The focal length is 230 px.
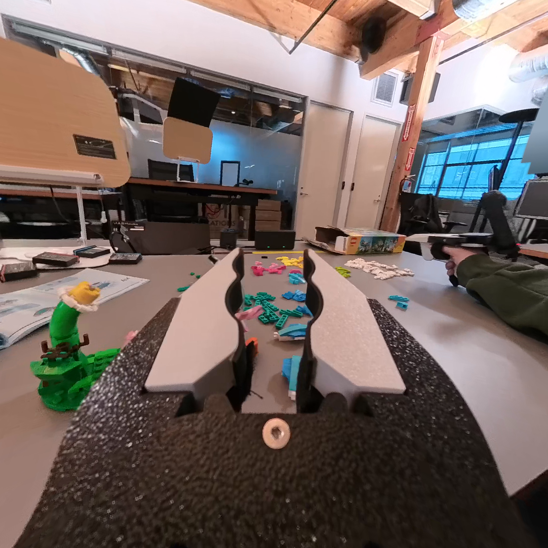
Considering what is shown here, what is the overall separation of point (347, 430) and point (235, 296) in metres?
0.066

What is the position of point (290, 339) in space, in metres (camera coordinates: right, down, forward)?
(0.020, 0.077, 0.269)

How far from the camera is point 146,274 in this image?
0.432 m

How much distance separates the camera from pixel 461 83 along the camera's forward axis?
12.711 ft

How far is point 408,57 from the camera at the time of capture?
336.1 cm

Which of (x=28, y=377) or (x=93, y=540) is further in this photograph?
(x=28, y=377)

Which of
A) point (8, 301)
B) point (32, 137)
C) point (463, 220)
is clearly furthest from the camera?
point (463, 220)

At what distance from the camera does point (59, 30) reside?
102.30 inches

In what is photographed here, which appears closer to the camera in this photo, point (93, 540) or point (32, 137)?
point (93, 540)

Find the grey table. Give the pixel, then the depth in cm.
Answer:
(479, 380), 23.2 cm

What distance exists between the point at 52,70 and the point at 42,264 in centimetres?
36.8

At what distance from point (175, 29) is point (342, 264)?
13.617 ft

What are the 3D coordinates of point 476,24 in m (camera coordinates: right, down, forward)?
(2.728, -3.358, 3.093)

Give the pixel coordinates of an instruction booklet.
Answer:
(59,293)

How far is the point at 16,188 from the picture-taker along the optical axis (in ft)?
4.380

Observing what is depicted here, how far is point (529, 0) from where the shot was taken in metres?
3.006

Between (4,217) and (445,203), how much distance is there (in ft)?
21.384

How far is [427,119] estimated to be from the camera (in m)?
4.404

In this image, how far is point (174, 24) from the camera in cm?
293.1
